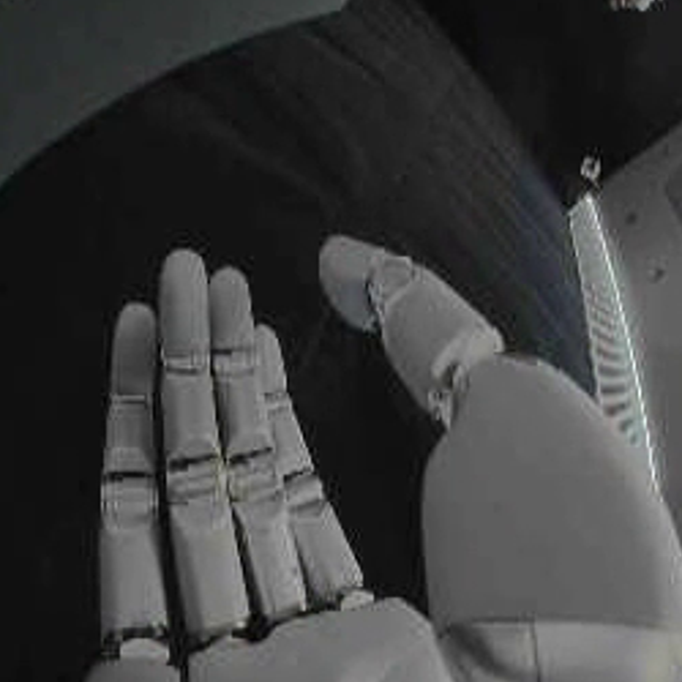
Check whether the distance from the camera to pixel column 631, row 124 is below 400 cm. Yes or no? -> Yes
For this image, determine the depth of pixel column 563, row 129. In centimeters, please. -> ~251.5 cm
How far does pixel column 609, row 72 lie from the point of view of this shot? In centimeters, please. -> ~212.8 cm
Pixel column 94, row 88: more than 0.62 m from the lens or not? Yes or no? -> No
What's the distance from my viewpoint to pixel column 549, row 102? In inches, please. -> ~96.2 in
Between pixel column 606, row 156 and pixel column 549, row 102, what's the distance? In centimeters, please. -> ~64.6 cm
